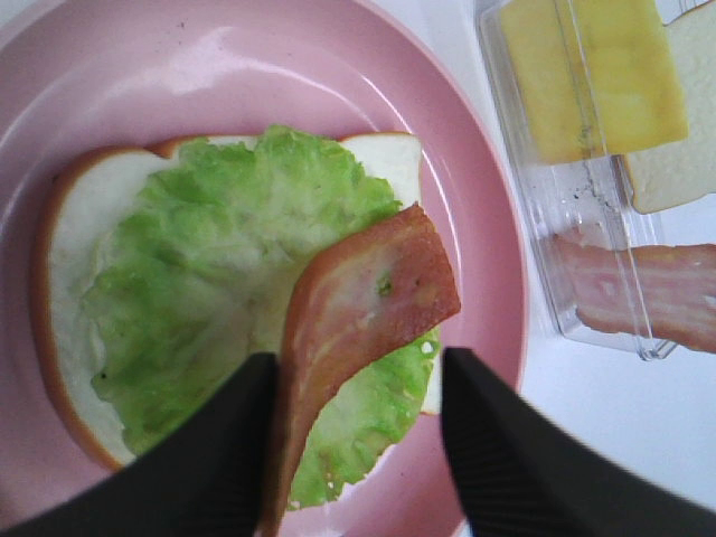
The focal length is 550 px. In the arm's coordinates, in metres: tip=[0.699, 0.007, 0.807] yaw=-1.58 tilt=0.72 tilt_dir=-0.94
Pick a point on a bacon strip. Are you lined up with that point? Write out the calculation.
Bacon strip: at (374, 291)
Going straight down, the gripper lands at: (255, 358)
Offset right in the picture ≈ 0.038 m
Offset up in the picture ≈ 0.019 m
Picture right, in the arm's axes = (cos(yaw), sin(yaw)) = (cos(-1.58), sin(-1.58)) = (-0.009, -1.000)
Picture up, in the arm's axes = (-sin(yaw), cos(yaw)) = (1.000, -0.009)
Move = offset right × picture right + offset up × picture up = 0.038 × (-0.009, -1.000) + 0.019 × (1.000, -0.009) = (0.019, -0.038) m
New position = tip + move = (0.699, 0.007) + (0.019, -0.038) = (0.718, -0.031) m
Length of the move = √(0.019² + (-0.038)²) = 0.042 m
Lined up (within 0.02 m)? 0.042 ≥ 0.02, so no
